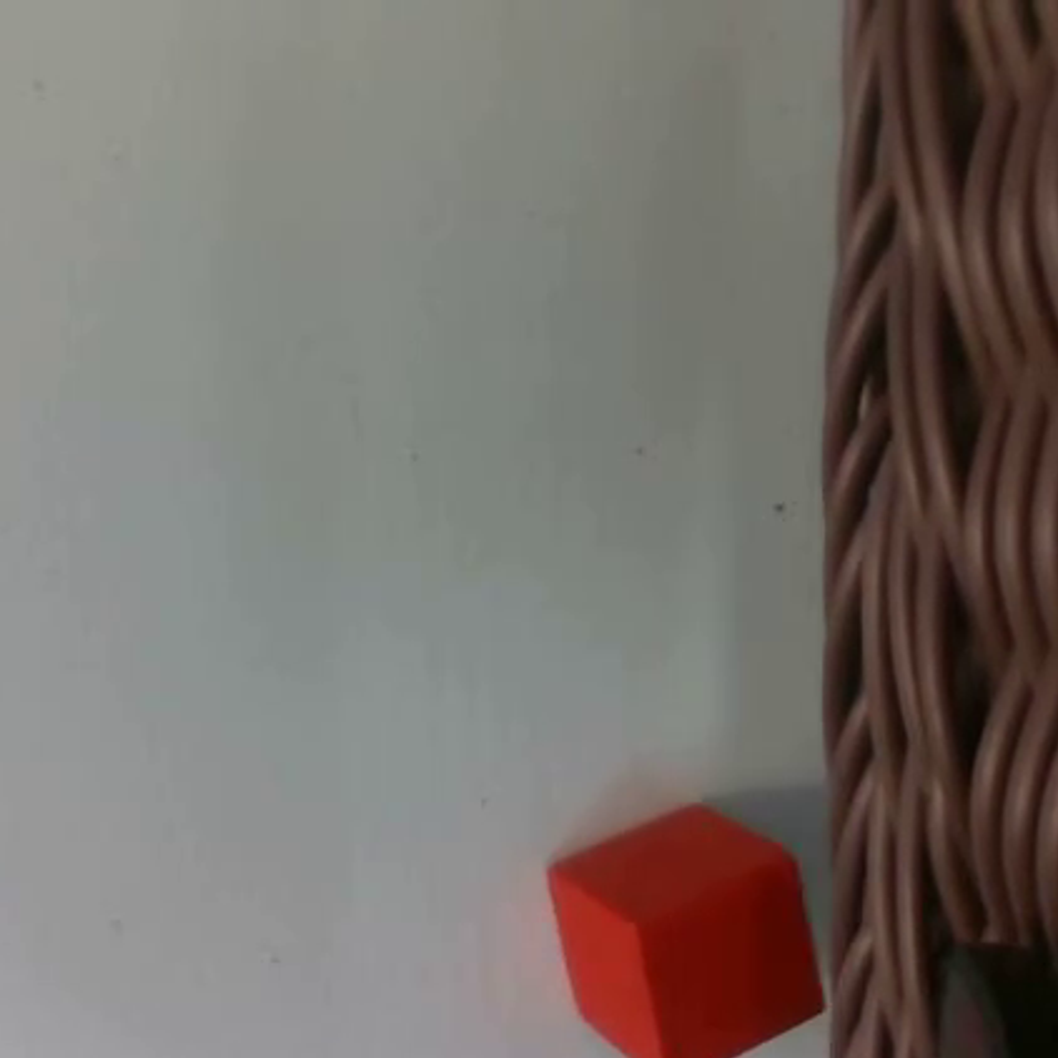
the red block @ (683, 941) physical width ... 0.04 m
